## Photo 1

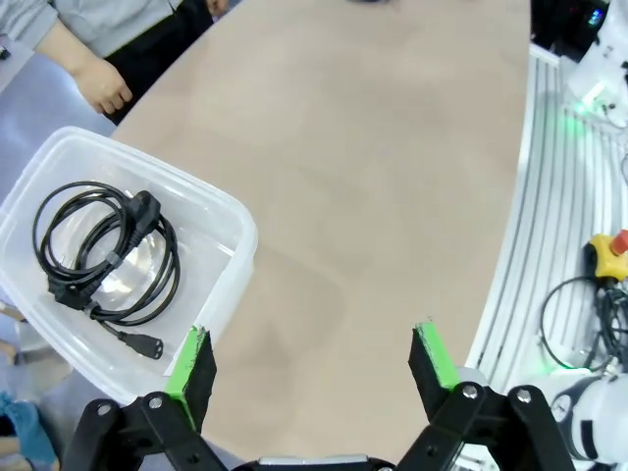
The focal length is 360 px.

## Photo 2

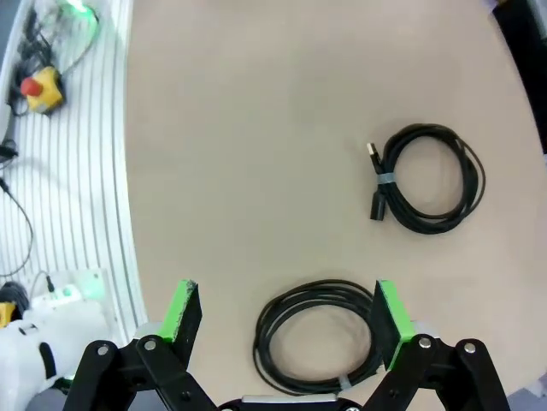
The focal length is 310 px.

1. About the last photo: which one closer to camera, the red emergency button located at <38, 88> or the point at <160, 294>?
That's the point at <160, 294>.
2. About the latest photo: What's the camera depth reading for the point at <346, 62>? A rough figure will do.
The camera is 36 centimetres from the point at <346, 62>.
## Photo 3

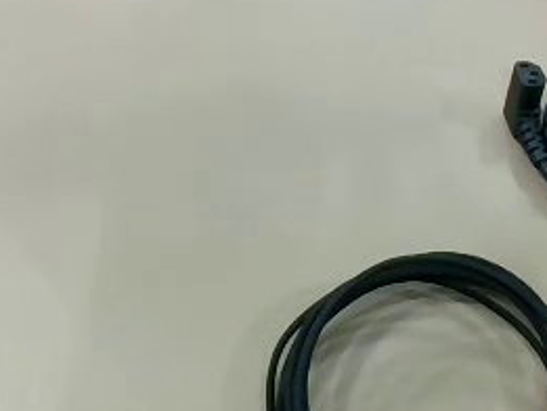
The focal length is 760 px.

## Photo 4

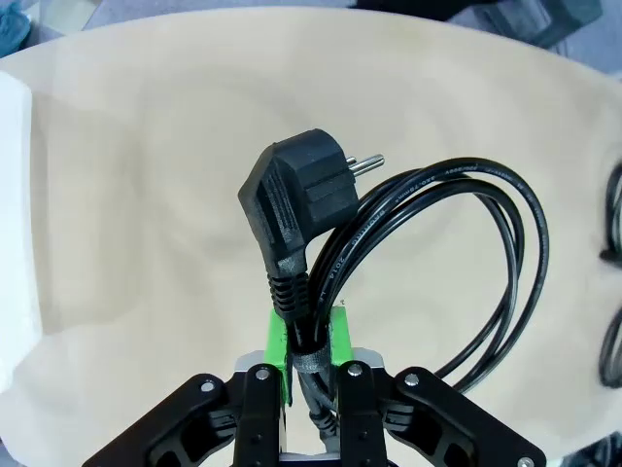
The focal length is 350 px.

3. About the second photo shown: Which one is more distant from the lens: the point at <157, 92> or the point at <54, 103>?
It would be the point at <54, 103>.
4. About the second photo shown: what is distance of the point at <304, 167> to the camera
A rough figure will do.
Somewhere near 35 centimetres.
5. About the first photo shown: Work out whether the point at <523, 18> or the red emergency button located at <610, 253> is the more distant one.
My answer is the point at <523, 18>.
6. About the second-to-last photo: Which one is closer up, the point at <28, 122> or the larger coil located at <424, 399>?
The larger coil located at <424, 399>, by the look of it.
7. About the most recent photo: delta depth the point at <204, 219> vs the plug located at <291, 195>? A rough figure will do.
Just about 19 centimetres.
